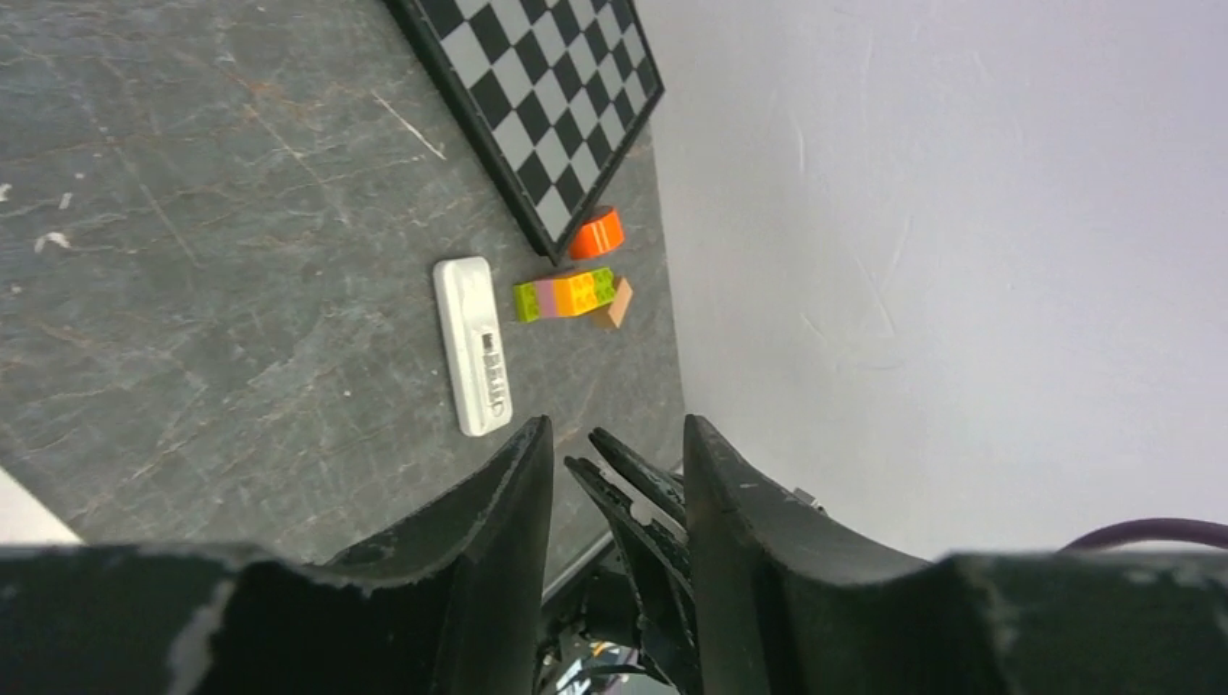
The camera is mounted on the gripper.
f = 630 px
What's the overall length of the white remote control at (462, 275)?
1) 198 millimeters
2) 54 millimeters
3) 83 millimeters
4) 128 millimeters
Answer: 4)
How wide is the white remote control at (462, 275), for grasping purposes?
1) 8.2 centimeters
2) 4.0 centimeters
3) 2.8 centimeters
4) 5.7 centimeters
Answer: 2)
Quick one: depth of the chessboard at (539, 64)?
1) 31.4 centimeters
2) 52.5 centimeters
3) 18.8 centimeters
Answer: 2)
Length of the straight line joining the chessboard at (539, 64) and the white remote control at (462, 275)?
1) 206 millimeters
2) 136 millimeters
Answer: 1)
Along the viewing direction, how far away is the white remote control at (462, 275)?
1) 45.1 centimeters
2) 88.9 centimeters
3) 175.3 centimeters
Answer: 1)
